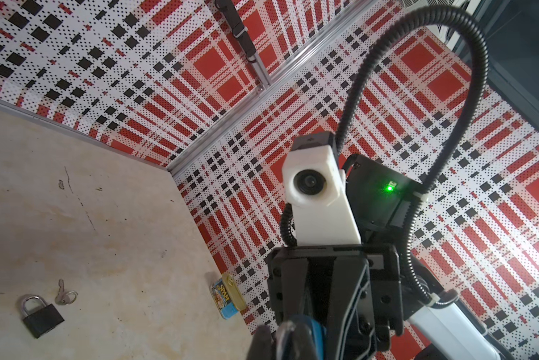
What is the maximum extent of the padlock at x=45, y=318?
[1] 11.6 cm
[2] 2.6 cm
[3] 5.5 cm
3
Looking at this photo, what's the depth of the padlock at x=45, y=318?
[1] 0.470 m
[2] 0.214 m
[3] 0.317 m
3
